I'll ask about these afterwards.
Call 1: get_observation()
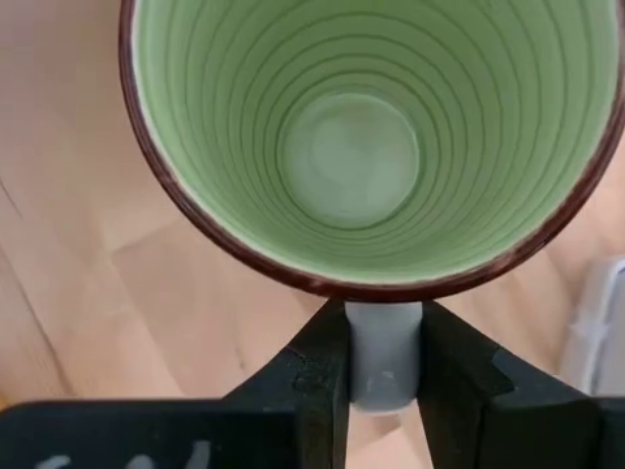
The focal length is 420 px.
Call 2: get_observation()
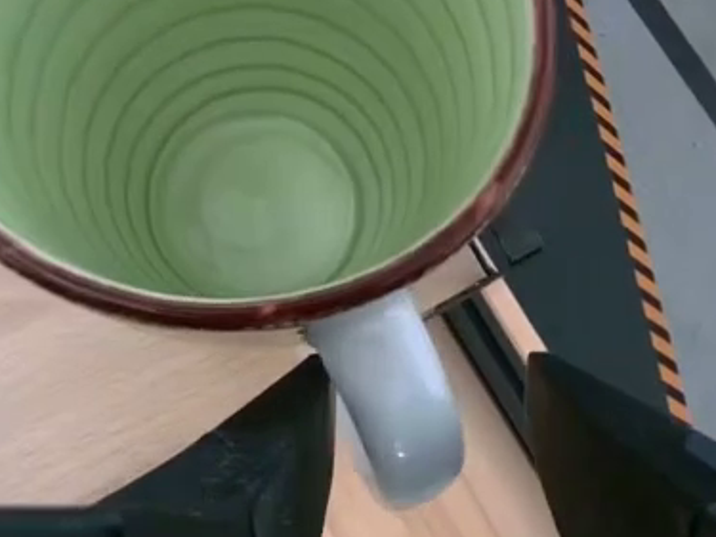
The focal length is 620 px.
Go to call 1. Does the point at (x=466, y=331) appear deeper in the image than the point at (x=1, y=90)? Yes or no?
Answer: No.
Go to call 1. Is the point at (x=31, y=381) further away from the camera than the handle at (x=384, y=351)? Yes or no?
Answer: Yes.
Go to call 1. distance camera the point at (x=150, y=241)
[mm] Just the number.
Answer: 227
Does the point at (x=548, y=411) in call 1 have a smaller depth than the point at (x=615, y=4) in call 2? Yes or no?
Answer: Yes.
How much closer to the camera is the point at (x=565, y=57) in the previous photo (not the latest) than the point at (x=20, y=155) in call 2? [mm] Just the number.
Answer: 22
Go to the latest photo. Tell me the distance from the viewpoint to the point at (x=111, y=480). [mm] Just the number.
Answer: 164
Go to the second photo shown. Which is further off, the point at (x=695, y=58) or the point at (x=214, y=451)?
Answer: point at (x=695, y=58)
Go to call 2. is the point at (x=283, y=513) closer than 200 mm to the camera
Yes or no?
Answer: Yes.
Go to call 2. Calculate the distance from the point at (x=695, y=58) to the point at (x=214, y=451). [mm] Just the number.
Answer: 1570
